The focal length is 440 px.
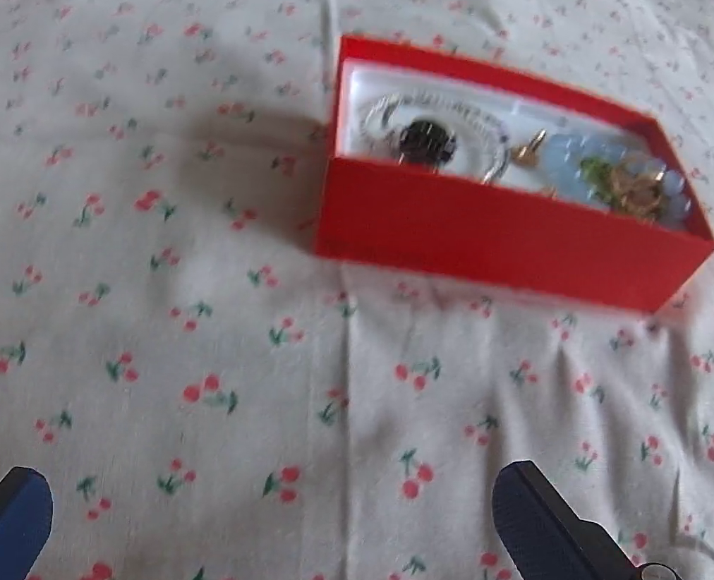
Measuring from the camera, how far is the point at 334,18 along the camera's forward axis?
1.039 feet

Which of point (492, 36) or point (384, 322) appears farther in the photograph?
point (492, 36)

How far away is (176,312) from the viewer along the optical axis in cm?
18.3

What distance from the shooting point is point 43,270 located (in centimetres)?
18.2

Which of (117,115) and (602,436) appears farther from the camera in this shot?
(117,115)

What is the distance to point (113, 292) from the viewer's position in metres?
0.183

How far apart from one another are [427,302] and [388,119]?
3.22 inches

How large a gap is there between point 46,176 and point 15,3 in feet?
0.774

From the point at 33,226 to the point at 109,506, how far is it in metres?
0.126

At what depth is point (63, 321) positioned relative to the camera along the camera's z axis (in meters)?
0.173

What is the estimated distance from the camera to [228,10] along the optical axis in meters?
0.307

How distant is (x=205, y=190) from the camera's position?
0.716 feet

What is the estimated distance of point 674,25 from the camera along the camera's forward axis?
16.85 inches

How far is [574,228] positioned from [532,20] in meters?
0.279

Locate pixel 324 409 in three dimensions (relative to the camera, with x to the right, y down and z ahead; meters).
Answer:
(-0.011, 0.042, 0.178)

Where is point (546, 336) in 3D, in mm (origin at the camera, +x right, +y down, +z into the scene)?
(83, 19, 215)

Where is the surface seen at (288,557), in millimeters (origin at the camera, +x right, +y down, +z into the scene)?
(-19, 84, 147)

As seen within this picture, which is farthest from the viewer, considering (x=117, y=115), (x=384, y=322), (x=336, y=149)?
(x=117, y=115)

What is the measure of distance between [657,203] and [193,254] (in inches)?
8.34

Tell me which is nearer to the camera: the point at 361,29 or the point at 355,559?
the point at 355,559

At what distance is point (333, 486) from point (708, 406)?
0.612 ft

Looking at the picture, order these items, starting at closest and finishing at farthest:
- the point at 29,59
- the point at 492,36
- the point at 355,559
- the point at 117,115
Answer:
the point at 355,559, the point at 117,115, the point at 29,59, the point at 492,36

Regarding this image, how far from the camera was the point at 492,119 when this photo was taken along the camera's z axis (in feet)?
0.777
